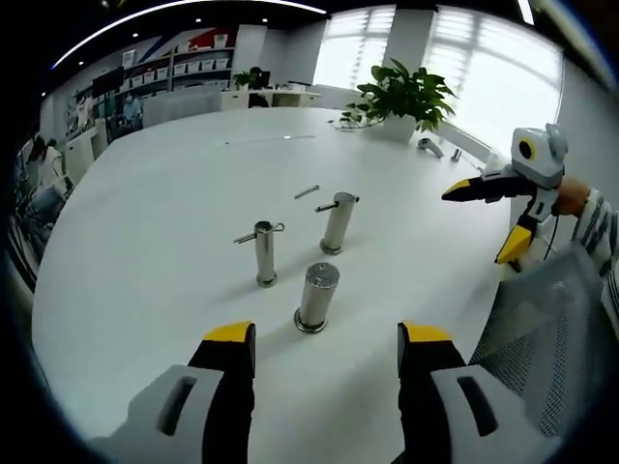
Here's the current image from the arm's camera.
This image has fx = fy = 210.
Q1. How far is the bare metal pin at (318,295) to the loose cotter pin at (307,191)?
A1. 212 millimetres.

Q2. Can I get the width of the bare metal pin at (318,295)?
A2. 17 millimetres.

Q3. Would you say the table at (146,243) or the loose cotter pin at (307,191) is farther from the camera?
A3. The loose cotter pin.

